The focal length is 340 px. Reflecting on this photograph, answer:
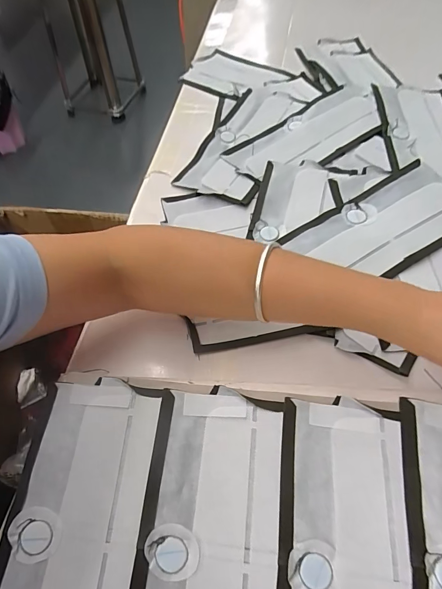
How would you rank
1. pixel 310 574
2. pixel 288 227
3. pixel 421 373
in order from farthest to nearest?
pixel 288 227 → pixel 421 373 → pixel 310 574

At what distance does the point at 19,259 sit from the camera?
23.3 cm

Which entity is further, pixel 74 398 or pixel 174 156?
pixel 174 156

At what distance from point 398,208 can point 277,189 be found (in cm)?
13.3

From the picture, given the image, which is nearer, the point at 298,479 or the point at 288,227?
the point at 298,479

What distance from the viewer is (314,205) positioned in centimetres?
42.5

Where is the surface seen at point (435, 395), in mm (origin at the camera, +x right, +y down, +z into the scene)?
(171, 88, 278)

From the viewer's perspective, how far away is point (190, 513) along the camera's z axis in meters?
0.208

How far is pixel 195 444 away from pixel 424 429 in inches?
6.81

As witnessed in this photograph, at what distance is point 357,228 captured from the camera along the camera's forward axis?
407mm

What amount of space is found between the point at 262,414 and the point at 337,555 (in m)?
0.106

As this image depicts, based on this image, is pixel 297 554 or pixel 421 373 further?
pixel 421 373

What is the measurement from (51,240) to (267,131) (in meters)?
0.365

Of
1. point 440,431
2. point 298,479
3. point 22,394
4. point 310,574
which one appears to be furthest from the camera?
point 22,394

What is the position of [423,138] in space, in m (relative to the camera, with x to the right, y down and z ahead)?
(0.247, -0.178, 0.506)

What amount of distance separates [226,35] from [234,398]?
2.858ft

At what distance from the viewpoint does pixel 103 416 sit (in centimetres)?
24.8

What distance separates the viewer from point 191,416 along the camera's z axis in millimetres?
252

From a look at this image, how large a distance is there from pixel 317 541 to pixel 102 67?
2260 millimetres

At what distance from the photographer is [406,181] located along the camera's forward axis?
44.8cm

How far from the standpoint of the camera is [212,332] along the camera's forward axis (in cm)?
33.3

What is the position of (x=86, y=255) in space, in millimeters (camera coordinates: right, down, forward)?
(-107, -24, 269)

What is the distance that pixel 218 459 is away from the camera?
0.233 meters
